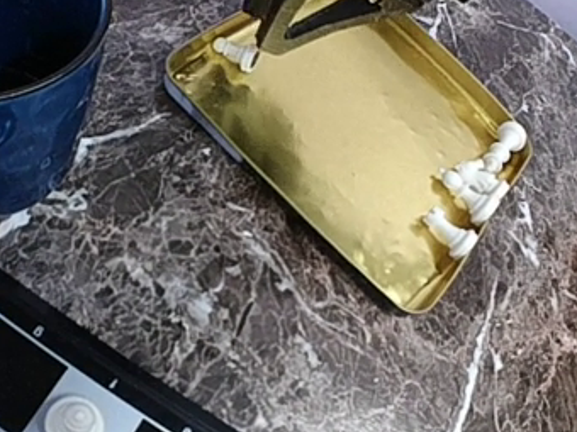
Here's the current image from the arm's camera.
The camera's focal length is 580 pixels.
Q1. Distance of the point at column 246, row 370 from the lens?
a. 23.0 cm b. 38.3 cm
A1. a

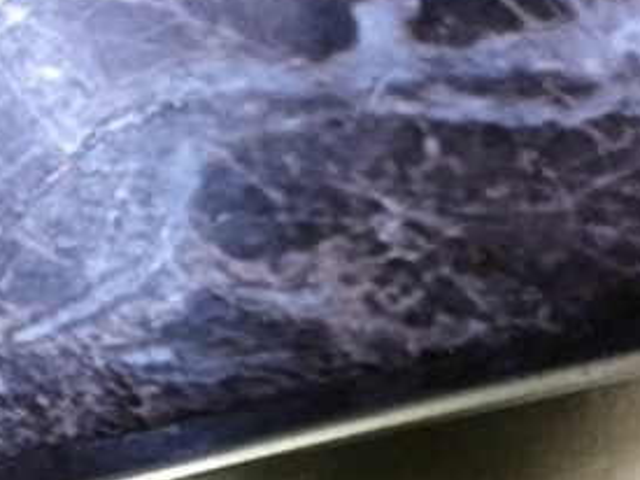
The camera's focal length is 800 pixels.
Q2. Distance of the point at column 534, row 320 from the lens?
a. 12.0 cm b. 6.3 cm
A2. b

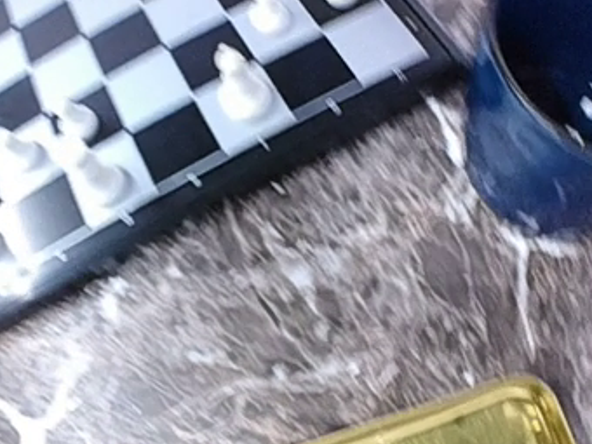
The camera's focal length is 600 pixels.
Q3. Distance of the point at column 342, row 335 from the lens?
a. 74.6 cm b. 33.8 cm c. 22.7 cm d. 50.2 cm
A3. c

